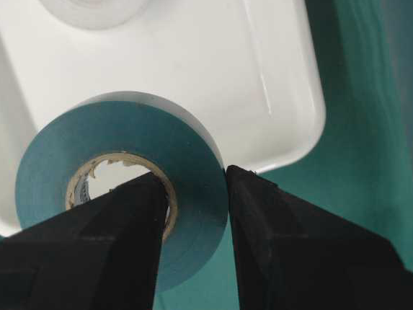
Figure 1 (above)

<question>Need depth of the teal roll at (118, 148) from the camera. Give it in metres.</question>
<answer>The camera is 0.139 metres from the teal roll at (118, 148).</answer>
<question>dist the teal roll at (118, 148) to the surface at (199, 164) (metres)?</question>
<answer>Roughly 0.025 metres.</answer>
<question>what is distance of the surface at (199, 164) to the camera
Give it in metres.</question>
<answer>Depth: 0.143 metres.</answer>
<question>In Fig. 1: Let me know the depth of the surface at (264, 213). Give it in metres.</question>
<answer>Looks like 0.106 metres.</answer>
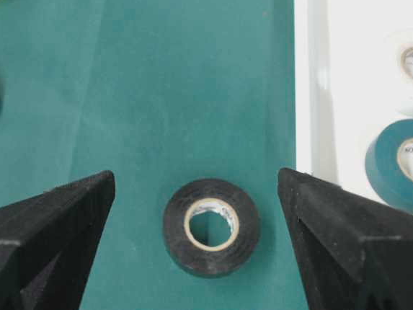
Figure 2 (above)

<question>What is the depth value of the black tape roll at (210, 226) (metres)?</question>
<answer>About 0.323 metres from the camera.</answer>
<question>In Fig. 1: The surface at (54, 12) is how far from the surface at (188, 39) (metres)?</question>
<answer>The distance is about 0.085 metres.</answer>
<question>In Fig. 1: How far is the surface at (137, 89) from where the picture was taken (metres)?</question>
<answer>It's roughly 0.313 metres from the lens.</answer>
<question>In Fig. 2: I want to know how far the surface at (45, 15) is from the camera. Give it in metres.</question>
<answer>About 0.386 metres from the camera.</answer>
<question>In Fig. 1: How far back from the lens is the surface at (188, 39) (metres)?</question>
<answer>Roughly 0.312 metres.</answer>
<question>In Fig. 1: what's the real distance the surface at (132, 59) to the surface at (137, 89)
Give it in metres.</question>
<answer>Roughly 0.019 metres in a straight line.</answer>
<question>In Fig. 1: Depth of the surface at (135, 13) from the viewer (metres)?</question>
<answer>Looks like 0.285 metres.</answer>
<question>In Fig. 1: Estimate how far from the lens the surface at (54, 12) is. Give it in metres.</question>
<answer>Depth: 0.279 metres.</answer>
